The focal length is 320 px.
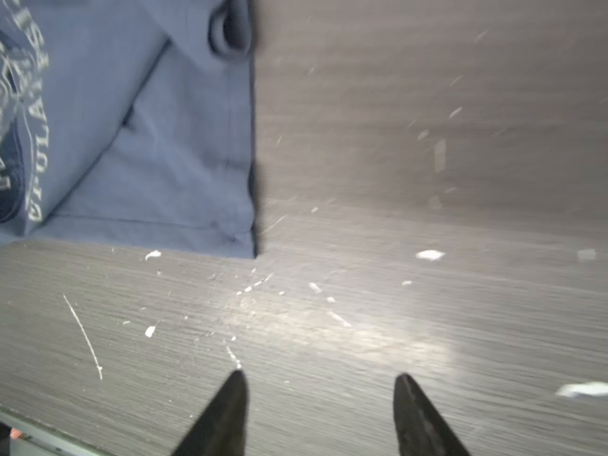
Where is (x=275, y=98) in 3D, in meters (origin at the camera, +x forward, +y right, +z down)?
(0.213, -0.019, -0.083)

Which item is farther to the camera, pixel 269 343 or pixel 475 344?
pixel 269 343

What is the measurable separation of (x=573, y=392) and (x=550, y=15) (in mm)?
195

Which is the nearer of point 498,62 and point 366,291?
point 498,62

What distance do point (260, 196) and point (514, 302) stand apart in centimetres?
17.2

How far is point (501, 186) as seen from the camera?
6.76 inches

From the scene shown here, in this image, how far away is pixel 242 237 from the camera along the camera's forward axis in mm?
234

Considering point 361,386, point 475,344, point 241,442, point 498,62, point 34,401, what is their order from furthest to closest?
point 34,401 → point 361,386 → point 475,344 → point 498,62 → point 241,442

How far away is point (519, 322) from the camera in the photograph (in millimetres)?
178

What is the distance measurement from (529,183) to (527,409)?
0.125 m

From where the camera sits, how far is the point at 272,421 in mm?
249

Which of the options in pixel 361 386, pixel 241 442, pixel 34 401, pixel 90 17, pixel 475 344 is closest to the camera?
pixel 241 442

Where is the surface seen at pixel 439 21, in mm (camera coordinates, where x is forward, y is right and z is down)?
(171, 79, -112)

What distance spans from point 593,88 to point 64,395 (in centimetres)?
47.8

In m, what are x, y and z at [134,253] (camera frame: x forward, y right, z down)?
(0.276, -0.140, 0.019)

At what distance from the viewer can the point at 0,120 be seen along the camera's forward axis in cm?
29.5

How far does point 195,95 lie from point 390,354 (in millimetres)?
218

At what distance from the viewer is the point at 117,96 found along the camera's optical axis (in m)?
0.249

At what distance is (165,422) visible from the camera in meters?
0.290

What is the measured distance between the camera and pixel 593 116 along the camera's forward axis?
15.2 centimetres

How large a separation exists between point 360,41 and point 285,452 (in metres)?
0.278

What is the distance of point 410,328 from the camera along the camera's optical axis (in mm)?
202

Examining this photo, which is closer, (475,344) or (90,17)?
(475,344)
